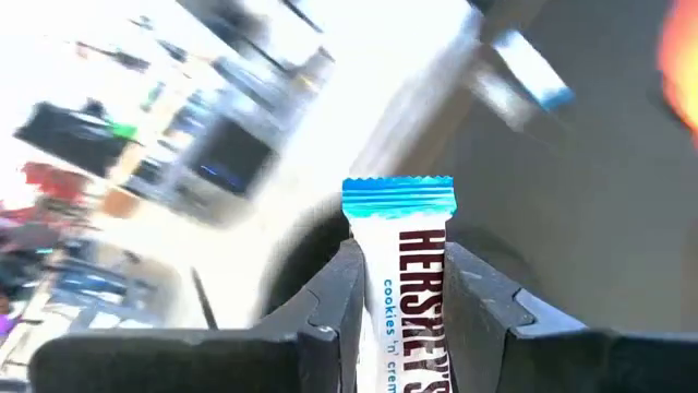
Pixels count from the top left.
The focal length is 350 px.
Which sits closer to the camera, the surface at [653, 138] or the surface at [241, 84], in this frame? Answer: The surface at [653, 138].
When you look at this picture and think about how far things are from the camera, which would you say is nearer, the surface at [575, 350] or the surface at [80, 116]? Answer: The surface at [575, 350].
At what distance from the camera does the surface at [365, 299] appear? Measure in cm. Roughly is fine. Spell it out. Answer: Ten centimetres.
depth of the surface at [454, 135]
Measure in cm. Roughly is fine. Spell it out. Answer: Forty-six centimetres.
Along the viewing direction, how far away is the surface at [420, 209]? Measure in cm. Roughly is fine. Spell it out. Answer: Nine centimetres.
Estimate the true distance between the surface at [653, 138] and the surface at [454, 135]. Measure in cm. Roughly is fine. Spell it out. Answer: Twenty centimetres.
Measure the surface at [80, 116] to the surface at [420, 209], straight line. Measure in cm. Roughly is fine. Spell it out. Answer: Three hundred three centimetres.
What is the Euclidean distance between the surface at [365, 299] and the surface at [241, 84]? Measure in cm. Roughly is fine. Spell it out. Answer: Two hundred ninety-eight centimetres.
